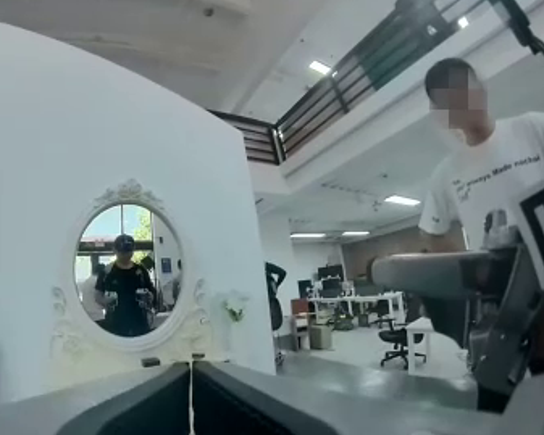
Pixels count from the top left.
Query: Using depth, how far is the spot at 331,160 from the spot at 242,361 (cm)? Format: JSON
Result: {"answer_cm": 302.9}
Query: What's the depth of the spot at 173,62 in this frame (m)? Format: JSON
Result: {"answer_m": 4.244}
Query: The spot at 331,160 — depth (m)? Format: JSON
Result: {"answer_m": 3.506}
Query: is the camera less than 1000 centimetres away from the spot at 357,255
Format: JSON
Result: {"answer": true}
